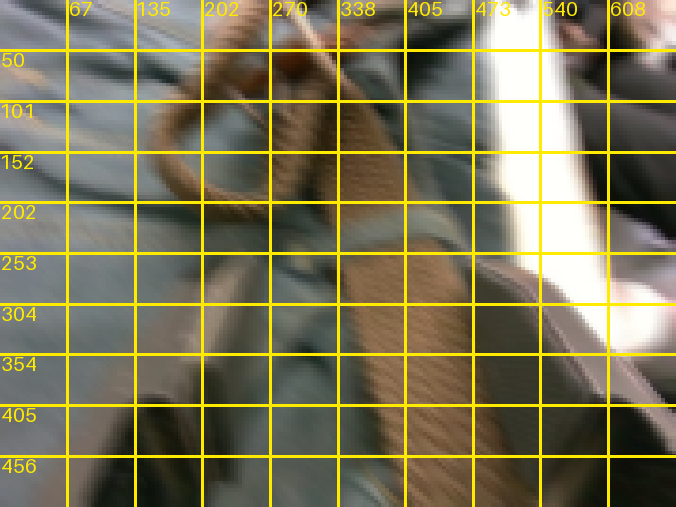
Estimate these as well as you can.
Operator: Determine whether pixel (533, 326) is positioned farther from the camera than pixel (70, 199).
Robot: No.
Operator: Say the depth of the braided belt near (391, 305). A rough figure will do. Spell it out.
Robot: Eleven centimetres.
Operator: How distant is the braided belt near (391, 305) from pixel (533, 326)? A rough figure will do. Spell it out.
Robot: Five centimetres.
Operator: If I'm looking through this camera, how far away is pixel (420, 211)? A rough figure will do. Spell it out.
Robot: Twelve centimetres.
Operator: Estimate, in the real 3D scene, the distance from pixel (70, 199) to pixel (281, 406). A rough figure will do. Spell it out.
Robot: Nine centimetres.
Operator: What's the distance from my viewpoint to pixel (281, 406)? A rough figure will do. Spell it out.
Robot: Ten centimetres.
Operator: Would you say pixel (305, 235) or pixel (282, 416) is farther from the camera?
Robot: Pixel (305, 235).
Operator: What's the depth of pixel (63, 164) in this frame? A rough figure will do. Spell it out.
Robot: Thirteen centimetres.
